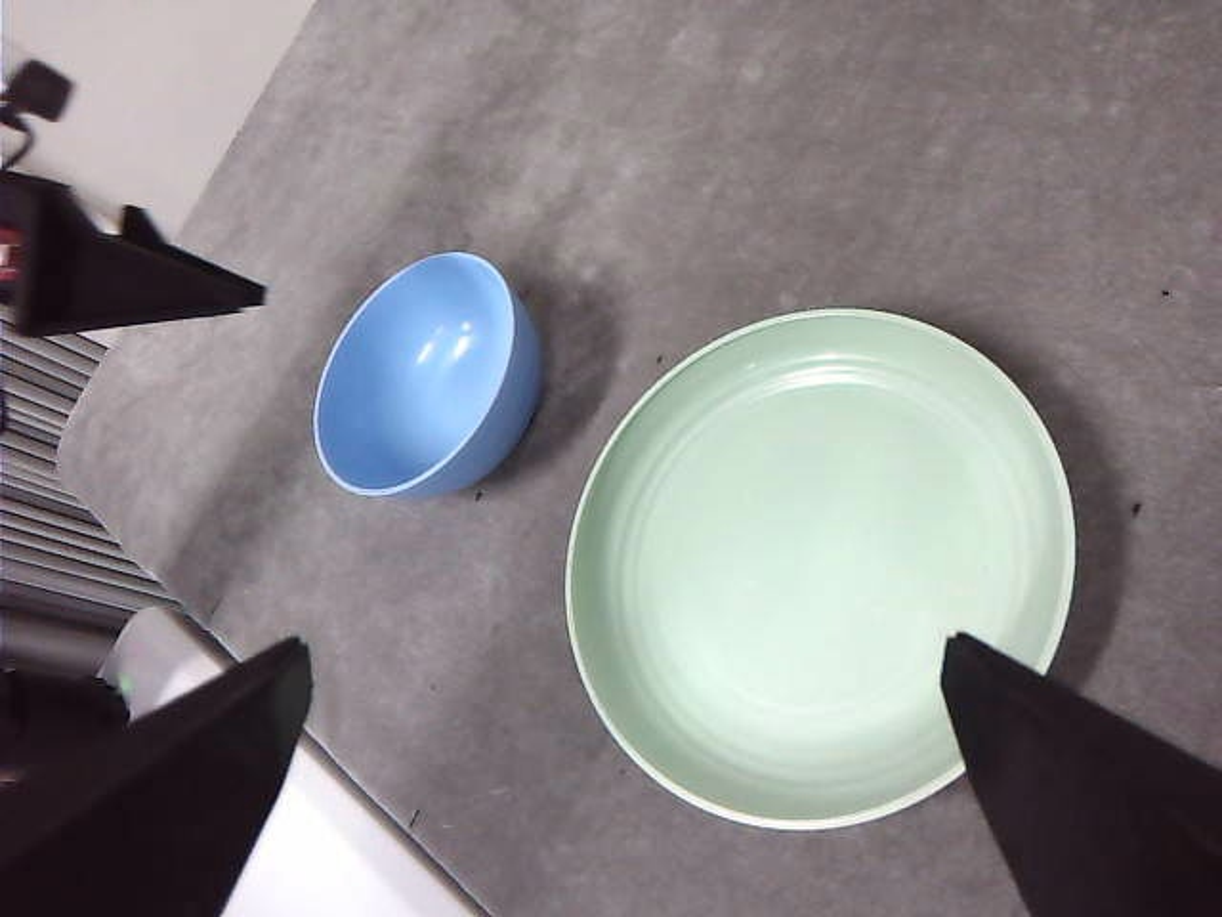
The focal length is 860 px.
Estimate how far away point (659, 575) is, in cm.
37.2
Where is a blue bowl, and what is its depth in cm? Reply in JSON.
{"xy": [430, 383], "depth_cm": 49.8}
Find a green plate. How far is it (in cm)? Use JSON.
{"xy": [833, 495], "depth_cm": 35.0}
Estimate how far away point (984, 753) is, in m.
0.110
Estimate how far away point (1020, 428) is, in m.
0.301
